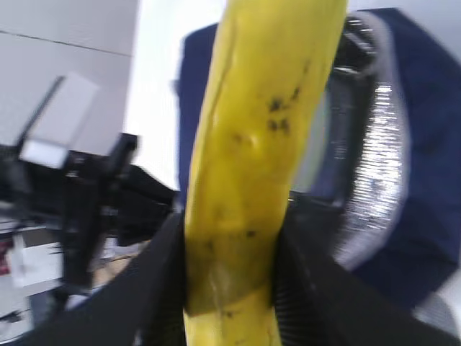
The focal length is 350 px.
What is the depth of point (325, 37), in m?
0.08
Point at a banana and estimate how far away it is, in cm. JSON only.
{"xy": [274, 50], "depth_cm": 8.1}
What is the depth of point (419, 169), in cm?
24.1
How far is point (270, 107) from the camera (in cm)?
8.4
